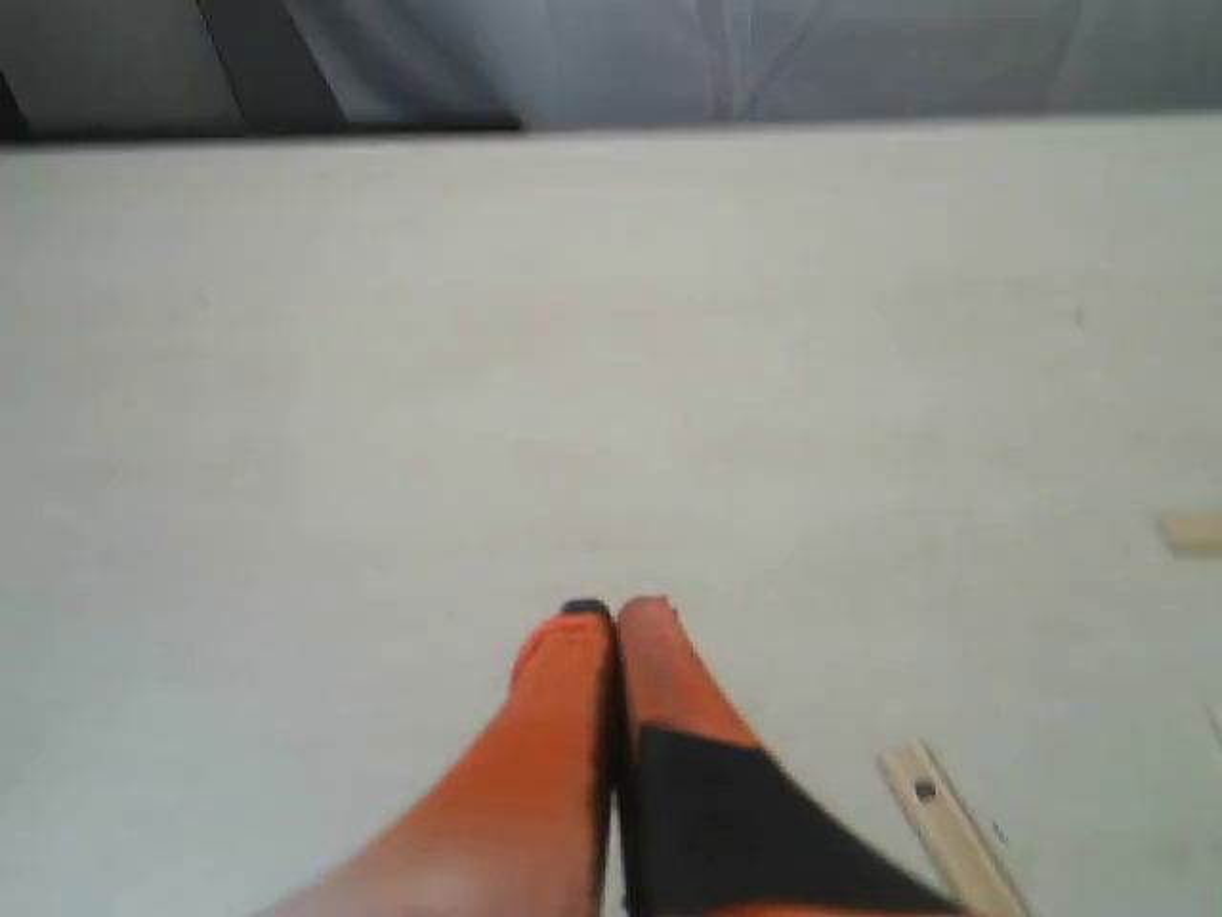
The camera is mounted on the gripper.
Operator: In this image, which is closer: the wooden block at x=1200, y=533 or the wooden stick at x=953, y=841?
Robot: The wooden stick.
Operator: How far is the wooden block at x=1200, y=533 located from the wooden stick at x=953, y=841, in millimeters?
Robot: 182 mm.
